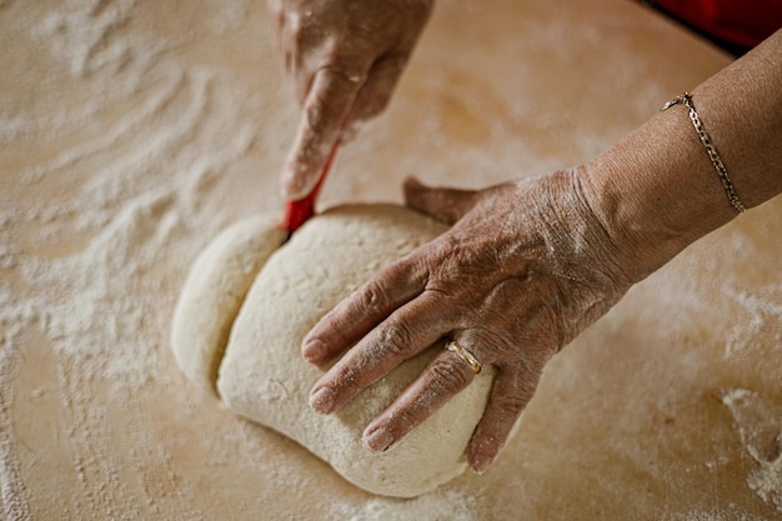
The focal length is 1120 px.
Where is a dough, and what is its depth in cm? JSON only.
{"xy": [290, 377], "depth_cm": 60.8}
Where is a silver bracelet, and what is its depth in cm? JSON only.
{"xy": [708, 149], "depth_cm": 54.9}
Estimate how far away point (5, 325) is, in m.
0.658
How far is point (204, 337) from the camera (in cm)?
64.2
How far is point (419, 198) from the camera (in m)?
0.670
